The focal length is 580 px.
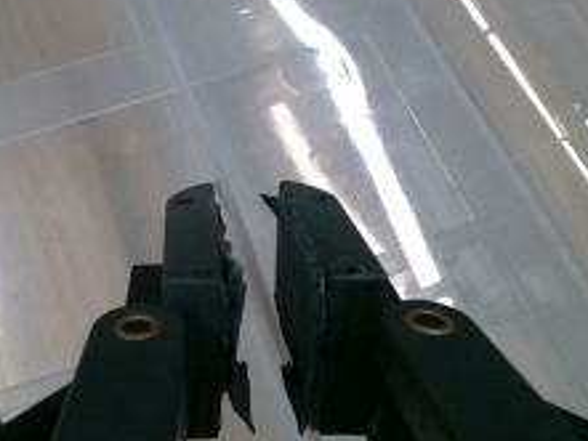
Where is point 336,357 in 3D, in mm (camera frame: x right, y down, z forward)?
(5, 18, 80)

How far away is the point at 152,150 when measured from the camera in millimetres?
315

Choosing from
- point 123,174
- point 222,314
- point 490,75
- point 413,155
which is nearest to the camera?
point 222,314

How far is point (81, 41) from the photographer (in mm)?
335

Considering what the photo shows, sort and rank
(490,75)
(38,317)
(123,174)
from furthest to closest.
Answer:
(490,75)
(123,174)
(38,317)

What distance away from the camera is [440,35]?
0.368 m

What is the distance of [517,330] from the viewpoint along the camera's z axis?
0.307 metres

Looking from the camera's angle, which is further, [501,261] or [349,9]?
[349,9]

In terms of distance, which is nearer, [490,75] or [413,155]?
[413,155]

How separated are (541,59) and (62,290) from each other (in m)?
0.309

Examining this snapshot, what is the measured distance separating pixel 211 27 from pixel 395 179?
5.62 inches

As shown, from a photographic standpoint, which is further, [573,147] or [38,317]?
[573,147]

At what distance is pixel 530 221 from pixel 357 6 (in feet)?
0.535

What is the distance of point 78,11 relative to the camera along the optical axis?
341mm

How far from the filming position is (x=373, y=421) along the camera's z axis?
0.079 meters

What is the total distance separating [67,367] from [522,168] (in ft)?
0.862

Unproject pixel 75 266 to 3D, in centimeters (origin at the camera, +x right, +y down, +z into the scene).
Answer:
(-11.2, 2.4, 28.4)

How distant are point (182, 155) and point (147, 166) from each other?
20 mm

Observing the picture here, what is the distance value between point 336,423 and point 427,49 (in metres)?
0.318

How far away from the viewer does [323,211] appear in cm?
9.5

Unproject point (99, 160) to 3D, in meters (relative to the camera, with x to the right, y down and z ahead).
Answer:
(-0.108, -0.033, 0.308)

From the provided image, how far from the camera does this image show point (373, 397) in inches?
3.18

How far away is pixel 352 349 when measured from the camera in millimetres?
80
